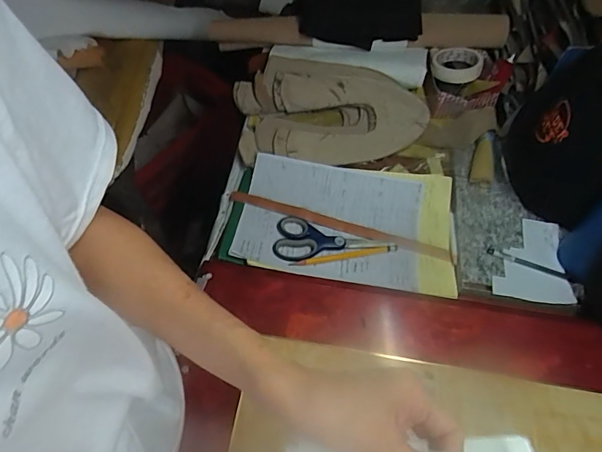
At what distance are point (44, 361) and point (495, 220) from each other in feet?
2.343

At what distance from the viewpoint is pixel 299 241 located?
2.335 ft

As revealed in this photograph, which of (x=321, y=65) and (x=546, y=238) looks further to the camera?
(x=321, y=65)

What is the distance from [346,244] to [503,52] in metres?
0.596

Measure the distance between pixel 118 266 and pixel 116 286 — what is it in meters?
0.016

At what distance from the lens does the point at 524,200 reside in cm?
77.8

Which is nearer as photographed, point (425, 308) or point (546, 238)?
point (425, 308)

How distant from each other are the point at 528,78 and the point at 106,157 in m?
0.863

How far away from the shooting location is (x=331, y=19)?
94.7 centimetres

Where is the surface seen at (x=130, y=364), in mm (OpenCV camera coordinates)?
(-113, 92, 297)

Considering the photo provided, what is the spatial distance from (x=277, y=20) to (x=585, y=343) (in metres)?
0.800

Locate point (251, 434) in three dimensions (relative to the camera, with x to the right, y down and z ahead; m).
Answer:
(-0.058, 0.247, 0.533)

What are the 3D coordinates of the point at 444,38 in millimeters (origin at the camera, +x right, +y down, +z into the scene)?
(306, -399, 943)

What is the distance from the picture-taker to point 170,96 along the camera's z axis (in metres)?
1.607

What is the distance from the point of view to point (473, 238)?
73.4cm

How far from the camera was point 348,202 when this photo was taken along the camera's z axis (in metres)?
0.761

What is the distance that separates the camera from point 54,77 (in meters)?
0.289

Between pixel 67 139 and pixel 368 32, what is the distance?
76.6cm

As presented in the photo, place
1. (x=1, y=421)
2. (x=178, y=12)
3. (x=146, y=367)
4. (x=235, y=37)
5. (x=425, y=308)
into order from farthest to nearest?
(x=178, y=12) > (x=235, y=37) > (x=425, y=308) > (x=146, y=367) > (x=1, y=421)

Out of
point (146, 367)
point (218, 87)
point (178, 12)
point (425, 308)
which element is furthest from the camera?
point (218, 87)

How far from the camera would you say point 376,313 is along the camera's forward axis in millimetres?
641

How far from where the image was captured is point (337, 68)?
88.9cm

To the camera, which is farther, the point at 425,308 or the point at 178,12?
the point at 178,12
